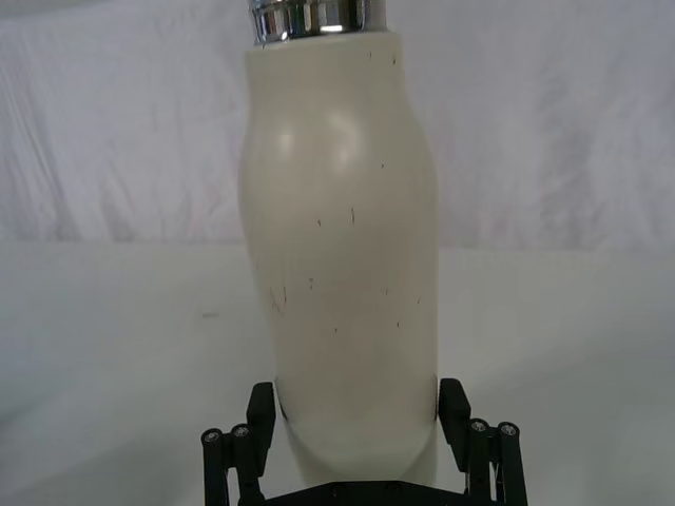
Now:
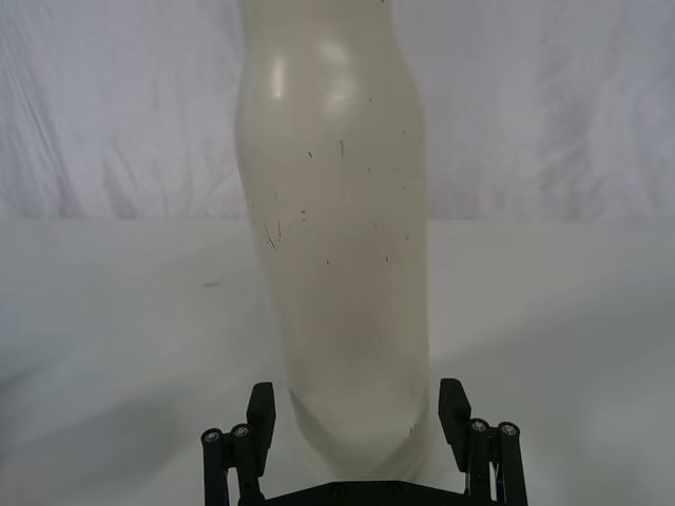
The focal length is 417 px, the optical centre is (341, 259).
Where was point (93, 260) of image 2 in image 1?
[88, 287]
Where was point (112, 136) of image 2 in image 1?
[110, 159]
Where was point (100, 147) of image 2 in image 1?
[98, 169]
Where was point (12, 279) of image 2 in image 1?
[4, 306]
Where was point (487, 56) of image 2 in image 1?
[487, 87]
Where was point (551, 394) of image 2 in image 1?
[559, 443]
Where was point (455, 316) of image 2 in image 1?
[457, 354]
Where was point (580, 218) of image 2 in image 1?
[581, 247]
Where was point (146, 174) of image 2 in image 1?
[143, 197]
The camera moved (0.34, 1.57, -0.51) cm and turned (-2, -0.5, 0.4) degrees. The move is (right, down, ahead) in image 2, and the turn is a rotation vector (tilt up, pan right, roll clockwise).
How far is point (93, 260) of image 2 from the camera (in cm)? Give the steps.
In image 1: (88, 287)
Lens distortion: small
With the camera's turn undone = (88, 287) rotated by (2, 0.5, -0.4) degrees = (94, 274)
Disparity in y = 274 - 260 = 14 px
Pixels from centre = 274 - 259 = 15 px
Depth = (focal length · move down - pixels from centre · move ahead) / disparity = (417 · 1.57 - 15 · (-0.51)) / 14 = (654.69 - (-7.65)) / 14 = 662.34 / 14 = 47.3 cm
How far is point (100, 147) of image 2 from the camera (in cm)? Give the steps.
In image 1: (98, 169)
Lens distortion: small
With the camera's turn undone = (98, 169) rotated by (2, 0.5, -0.4) degrees = (100, 156)
Disparity in y = 156 - 147 = 9 px, too small to triangulate
Estimated depth ≈ 63.4 cm
